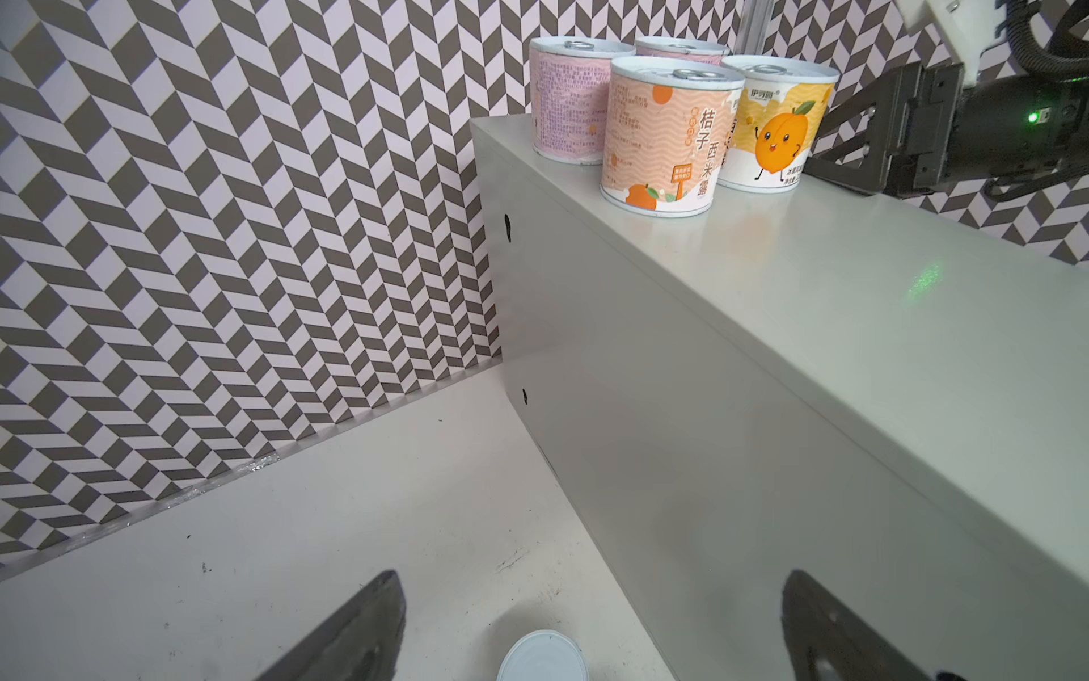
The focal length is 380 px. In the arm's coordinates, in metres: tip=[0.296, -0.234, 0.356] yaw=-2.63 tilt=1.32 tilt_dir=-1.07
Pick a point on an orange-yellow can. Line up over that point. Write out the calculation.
Orange-yellow can: pixel (671, 97)
Where the gripper would land: (585, 593)
Gap right in the image ≈ 0.044 m
Gap up in the image ≈ 0.192 m
Image right, in the arm's axes = (cos(yaw), sin(yaw)) = (cos(-2.63), sin(-2.63)) = (-0.872, -0.490)
Image up, in the arm's axes = (-sin(yaw), cos(yaw)) = (0.490, -0.872)
Move = gap right × image right + gap up × image up = 0.044 × (-0.872, -0.490) + 0.192 × (0.490, -0.872) = (0.056, -0.189) m
New position = tip + move = (0.296, -0.234) + (0.056, -0.189) = (0.352, -0.423) m
Length of the move = √(0.056² + (-0.189)²) = 0.197 m
Lined up to begin with (within 0.02 m)? 0.197 ≥ 0.02, so no
